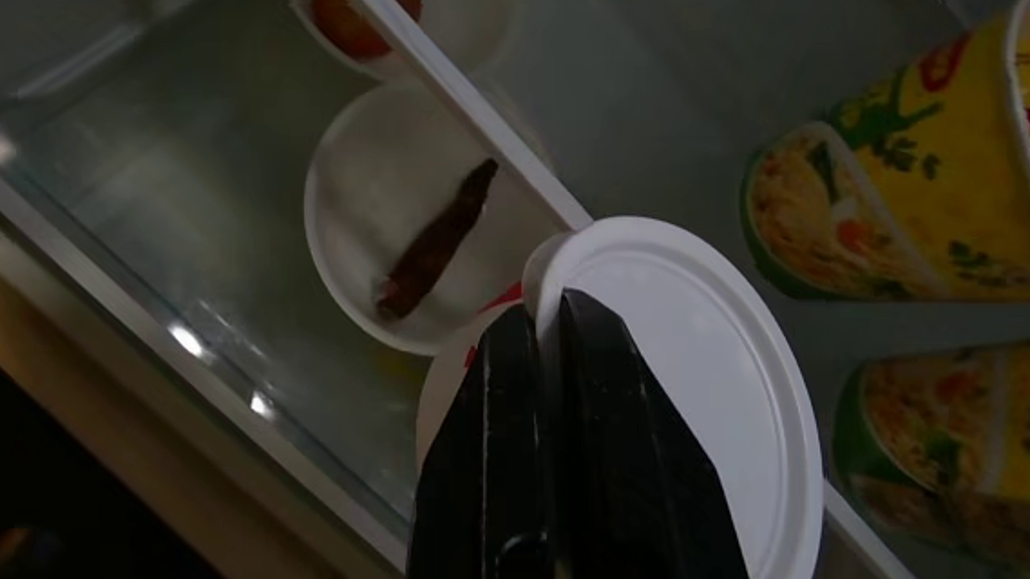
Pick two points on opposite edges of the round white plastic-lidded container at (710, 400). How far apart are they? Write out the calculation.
True size: about 6.7 cm
Edges: (577, 232), (819, 537)
Apparent size = sqrt((819 - 577)^2 + (537 - 232)^2) = 389 px
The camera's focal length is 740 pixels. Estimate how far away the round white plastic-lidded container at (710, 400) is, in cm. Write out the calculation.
Depth = focal length * true size / apparent size = 740 * 6.7 / 389 = 12.7 cm
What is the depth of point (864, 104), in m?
0.248
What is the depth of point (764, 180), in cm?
27.4
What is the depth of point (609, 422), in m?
0.077
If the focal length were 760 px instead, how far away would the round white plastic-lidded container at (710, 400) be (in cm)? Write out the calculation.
Depth = focal length * true size / apparent size = 760 * 6.7 / 389 = 13.1 cm
